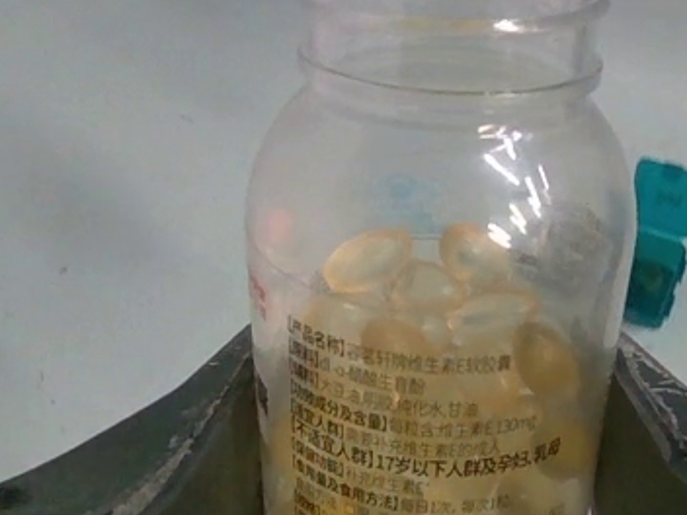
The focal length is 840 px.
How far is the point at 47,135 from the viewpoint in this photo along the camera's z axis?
50.0 centimetres

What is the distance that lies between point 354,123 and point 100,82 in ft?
1.500

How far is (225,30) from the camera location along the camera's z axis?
509mm

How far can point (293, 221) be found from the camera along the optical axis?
9.3 cm

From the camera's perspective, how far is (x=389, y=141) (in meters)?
0.084

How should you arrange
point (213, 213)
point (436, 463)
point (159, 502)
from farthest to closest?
point (213, 213), point (436, 463), point (159, 502)

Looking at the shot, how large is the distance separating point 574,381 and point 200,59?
44.0 centimetres

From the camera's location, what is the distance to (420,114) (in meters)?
0.083

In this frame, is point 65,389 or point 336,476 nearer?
point 336,476

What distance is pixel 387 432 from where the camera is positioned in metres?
0.098

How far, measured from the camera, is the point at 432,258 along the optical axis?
85mm

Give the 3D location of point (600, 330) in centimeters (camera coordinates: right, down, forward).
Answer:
(3.0, 0.9, 9.6)

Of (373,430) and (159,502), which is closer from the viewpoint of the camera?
(159,502)

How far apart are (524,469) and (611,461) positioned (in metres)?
0.020

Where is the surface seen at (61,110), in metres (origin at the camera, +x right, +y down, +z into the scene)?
(-0.161, -0.086, 0.508)

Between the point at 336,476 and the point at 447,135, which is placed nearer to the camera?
the point at 447,135

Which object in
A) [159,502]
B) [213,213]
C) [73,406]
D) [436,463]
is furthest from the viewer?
[213,213]

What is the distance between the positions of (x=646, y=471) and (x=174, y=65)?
1.485 ft

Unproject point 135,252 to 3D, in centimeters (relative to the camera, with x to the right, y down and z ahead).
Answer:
(-10.4, -0.3, 44.4)

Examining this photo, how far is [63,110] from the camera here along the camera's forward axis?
1.665 ft

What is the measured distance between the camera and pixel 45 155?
493 millimetres

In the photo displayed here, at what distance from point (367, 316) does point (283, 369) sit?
20 millimetres

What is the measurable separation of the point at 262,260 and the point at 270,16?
1.411 ft
